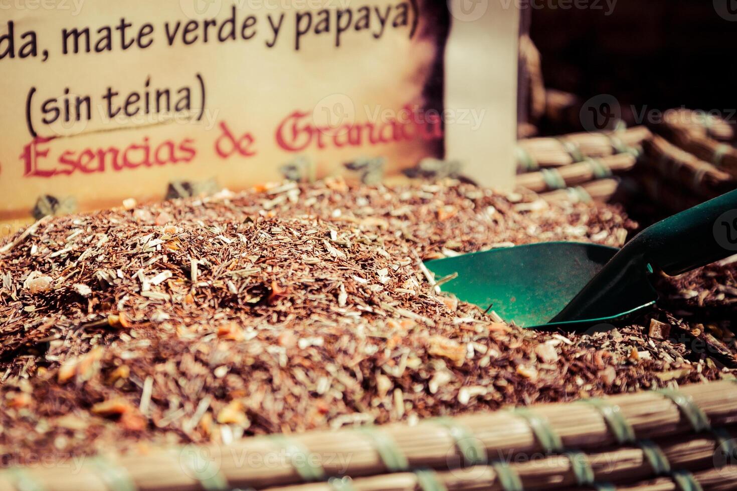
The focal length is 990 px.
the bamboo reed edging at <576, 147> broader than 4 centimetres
No.
